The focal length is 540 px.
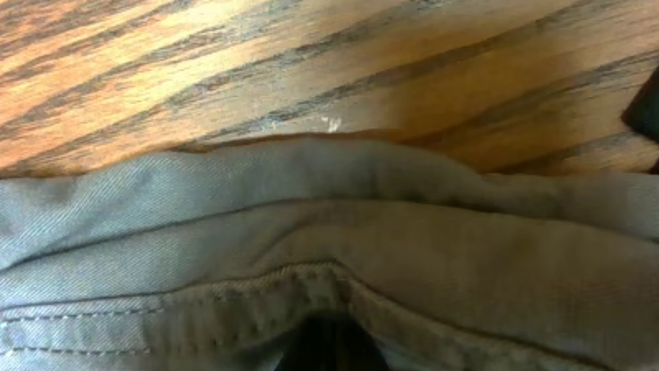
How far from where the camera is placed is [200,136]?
0.310ft

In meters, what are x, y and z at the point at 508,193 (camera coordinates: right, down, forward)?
(0.030, 0.001, 0.089)

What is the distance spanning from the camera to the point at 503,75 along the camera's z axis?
0.280 feet

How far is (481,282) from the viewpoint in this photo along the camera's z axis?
8.9 cm

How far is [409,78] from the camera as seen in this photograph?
8.8 centimetres

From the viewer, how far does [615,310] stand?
8.5 centimetres

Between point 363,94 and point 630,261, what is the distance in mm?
50

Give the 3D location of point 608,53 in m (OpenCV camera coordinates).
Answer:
(0.044, -0.021, 0.083)

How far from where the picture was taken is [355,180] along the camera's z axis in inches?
3.66

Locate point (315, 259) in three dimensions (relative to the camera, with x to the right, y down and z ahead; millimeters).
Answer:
(-2, 13, 94)

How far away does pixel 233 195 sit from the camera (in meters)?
0.097

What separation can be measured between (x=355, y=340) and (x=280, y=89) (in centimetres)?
4.2

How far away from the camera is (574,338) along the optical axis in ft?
0.285

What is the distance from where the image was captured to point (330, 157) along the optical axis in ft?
0.302

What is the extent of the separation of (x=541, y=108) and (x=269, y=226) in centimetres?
5.0

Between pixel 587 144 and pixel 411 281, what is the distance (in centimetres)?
3.7

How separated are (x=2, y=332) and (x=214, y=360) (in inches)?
1.70
